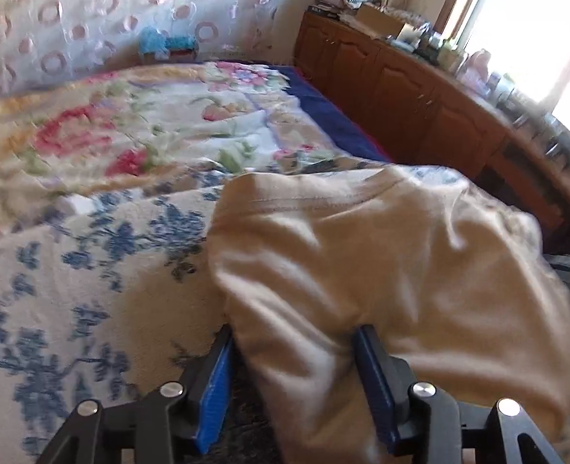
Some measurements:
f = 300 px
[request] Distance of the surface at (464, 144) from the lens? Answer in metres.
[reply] 1.023 m
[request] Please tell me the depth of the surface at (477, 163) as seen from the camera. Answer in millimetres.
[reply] 995 mm
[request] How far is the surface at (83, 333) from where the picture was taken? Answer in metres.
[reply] 0.107 m
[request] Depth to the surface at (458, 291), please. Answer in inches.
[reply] 4.7 in
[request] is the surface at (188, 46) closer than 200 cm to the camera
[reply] yes
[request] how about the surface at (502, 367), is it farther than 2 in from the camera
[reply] yes
